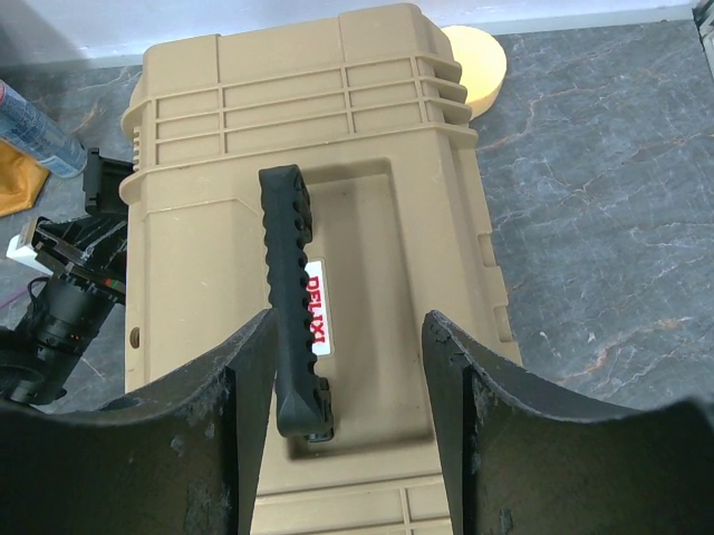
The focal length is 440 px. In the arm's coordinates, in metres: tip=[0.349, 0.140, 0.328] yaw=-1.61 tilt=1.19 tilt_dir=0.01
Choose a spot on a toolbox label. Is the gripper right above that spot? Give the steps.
Toolbox label: pixel (326, 348)
Spot straight below the gripper: (369, 355)
Offset right in the image: about -0.024 m
Offset up in the image: about 0.004 m
Image right, in the arm's axes = (cos(yaw), sin(yaw)) = (cos(-1.61), sin(-1.61)) = (-0.039, -0.999)
Image up, in the arm's axes = (-sin(yaw), cos(yaw)) = (0.999, -0.039)
Move = offset right * image right + offset up * image up = -0.024 * (-0.039, -0.999) + 0.004 * (0.999, -0.039) = (0.005, 0.024) m
Target = tip + move = (0.349, 0.140) + (0.005, 0.024) = (0.354, 0.164) m
Length of the move = sqrt(0.005^2 + 0.024^2) = 0.025 m
Lined up (within 0.02 m)? 0.025 >= 0.02, so no
